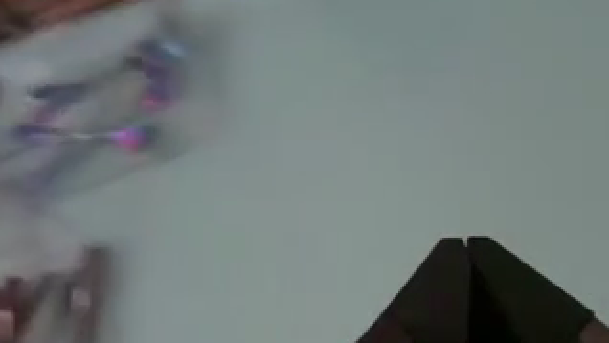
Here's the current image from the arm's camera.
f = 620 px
Operator: How far does pixel x=590, y=328 lie from the point of view of this shot? Roughly is fine.
Robot: 7 centimetres.
Operator: From the camera's point of view, which is nearer: pixel x=31, y=50 or pixel x=184, y=73?
Robot: Pixel x=184, y=73.
Operator: Who's farther from the camera here, pixel x=50, y=299 or pixel x=135, y=23?
Robot: Pixel x=135, y=23.
Operator: How far is pixel x=475, y=215 from where the picture was taken? Roughly is fine.
Robot: 41 centimetres.
Operator: Can you tell how far pixel x=90, y=14 is from the camera? Roughly is fine.
Robot: 67 centimetres.
Operator: Roughly how far is pixel x=590, y=328 from pixel x=31, y=50 in the actual scene? Roughly is fine.
Robot: 70 centimetres.
